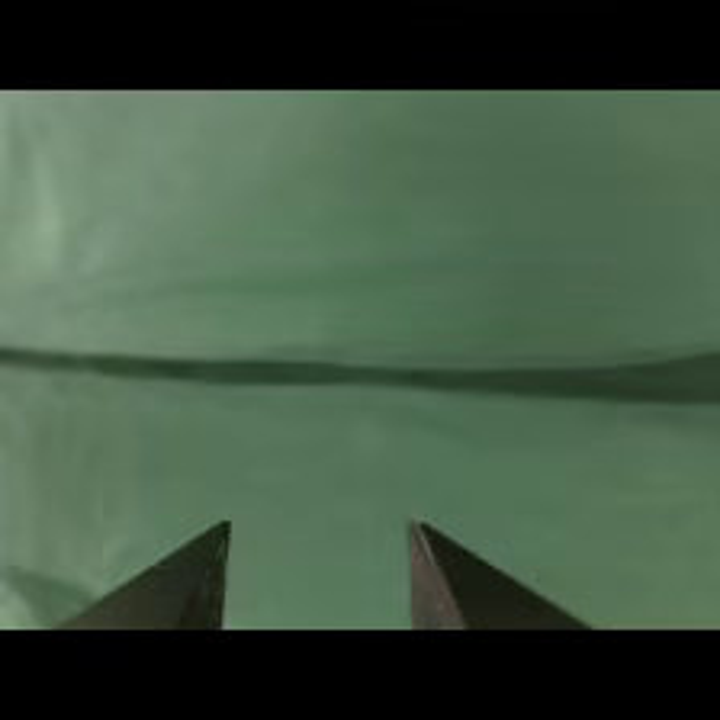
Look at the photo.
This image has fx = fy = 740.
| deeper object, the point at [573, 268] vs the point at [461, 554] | The point at [573, 268] |
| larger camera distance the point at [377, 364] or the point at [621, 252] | The point at [377, 364] |
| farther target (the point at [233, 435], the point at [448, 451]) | The point at [233, 435] |
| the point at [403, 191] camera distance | 26 cm |
